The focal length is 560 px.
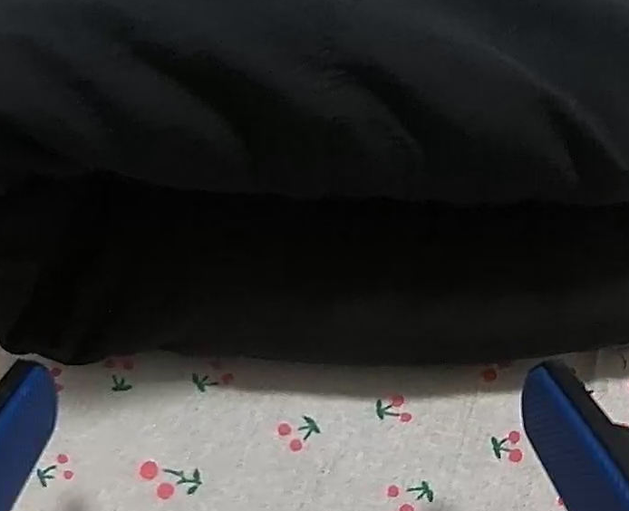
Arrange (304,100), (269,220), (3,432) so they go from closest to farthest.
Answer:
(3,432)
(304,100)
(269,220)

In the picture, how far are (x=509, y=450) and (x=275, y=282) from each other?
97mm

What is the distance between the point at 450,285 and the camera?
162 millimetres

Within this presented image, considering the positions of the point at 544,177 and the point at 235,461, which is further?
the point at 235,461

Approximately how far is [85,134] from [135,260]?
5.6 cm

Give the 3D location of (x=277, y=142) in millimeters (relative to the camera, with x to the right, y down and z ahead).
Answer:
(-8, -25, 120)

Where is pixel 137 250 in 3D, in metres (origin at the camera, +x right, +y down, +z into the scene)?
(-0.053, -0.001, 0.160)

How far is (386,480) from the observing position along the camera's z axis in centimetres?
16.5

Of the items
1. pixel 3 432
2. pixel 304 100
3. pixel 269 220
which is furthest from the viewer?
pixel 269 220

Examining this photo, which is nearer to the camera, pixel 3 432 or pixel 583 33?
pixel 3 432

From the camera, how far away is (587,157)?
128 mm

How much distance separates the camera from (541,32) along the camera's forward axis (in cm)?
13.4

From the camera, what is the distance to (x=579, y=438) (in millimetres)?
88

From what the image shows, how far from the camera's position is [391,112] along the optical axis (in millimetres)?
121

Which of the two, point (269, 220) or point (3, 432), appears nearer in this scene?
point (3, 432)

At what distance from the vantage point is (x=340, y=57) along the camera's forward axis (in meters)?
0.118

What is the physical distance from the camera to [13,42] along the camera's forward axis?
0.108 metres

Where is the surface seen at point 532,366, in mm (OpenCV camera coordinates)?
(78, 41, 184)

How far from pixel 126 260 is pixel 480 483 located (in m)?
0.133

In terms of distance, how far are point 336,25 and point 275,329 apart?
0.090 metres

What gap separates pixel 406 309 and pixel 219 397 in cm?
6.8

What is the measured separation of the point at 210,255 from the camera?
0.531 ft

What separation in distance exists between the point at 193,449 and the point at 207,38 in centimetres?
12.4
